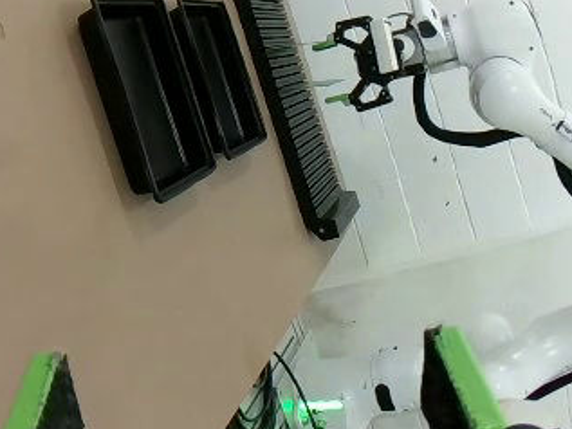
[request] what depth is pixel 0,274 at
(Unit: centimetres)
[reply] ~39.3 cm
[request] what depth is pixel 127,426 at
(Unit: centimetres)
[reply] ~47.9 cm
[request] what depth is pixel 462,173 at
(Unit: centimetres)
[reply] ~208.7 cm
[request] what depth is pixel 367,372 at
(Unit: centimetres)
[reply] ~111.7 cm
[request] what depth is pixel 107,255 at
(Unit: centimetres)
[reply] ~50.9 cm
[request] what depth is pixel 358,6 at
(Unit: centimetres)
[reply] ~206.1 cm
